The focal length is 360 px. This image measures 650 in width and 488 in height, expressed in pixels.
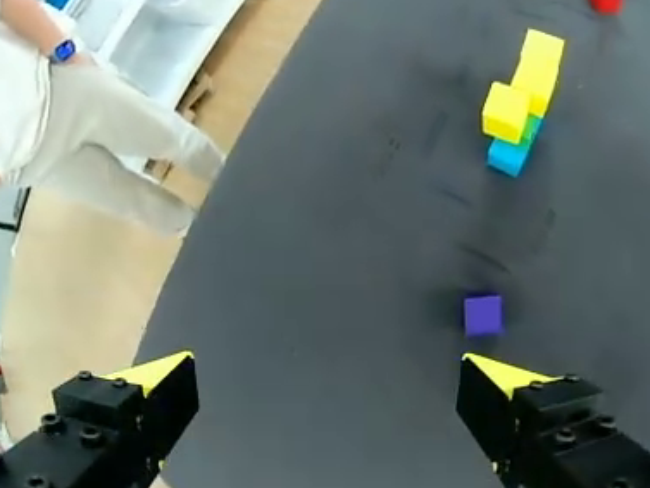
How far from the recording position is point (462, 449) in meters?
0.280

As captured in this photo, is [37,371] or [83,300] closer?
[83,300]

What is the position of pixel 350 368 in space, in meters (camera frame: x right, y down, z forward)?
(0.025, 0.120, 0.335)

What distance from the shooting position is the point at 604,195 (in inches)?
9.98

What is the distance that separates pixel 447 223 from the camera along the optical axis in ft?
1.031

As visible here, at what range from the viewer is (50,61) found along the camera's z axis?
19.91 inches

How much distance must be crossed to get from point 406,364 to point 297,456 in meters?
0.161

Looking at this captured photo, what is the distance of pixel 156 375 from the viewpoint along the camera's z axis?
0.090 metres

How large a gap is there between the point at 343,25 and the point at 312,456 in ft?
1.622

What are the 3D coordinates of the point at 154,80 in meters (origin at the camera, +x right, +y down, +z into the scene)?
(-0.789, -0.745, 1.415)

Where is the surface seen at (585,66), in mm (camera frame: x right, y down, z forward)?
(265, -176, 264)

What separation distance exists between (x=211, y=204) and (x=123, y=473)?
39.3cm

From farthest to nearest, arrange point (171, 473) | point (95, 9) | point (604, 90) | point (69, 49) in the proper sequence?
point (95, 9) → point (69, 49) → point (171, 473) → point (604, 90)

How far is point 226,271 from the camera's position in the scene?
40.7cm

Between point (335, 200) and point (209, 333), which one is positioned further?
point (209, 333)

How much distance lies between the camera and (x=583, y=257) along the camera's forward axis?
0.258m

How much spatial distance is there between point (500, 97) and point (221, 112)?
4.623 feet

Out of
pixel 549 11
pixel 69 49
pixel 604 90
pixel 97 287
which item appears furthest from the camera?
pixel 97 287

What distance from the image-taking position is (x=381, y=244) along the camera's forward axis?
13.31 inches

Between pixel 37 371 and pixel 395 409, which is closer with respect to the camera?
pixel 395 409

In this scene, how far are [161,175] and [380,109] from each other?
143.9 cm

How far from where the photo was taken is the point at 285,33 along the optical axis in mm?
1348

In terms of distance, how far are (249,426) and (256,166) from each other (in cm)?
30.2
